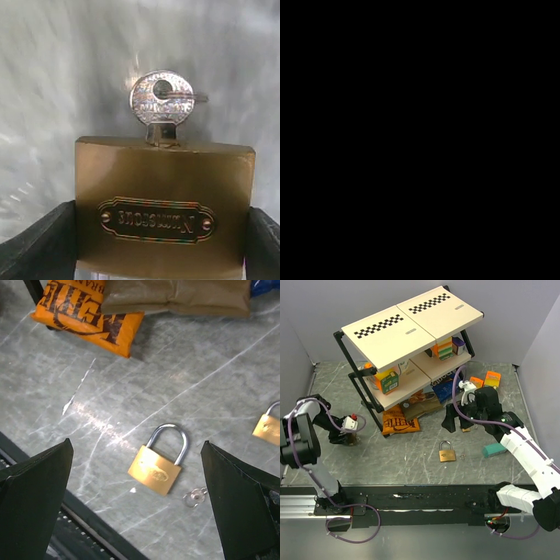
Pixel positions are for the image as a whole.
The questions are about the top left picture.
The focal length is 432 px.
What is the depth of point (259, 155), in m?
0.180
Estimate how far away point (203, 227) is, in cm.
13.6
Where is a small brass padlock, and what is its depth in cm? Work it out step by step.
Position in the image: (162, 221)
Edge pixels: (165, 72), (165, 279)
Apparent span = 279 - 72 = 207 px
Real span: about 6.6 cm
Depth = focal length * real span / apparent span = 432 * 6.6 / 207 = 13.8 cm
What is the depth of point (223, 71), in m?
0.173
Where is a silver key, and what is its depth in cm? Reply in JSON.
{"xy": [160, 103], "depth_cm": 13.6}
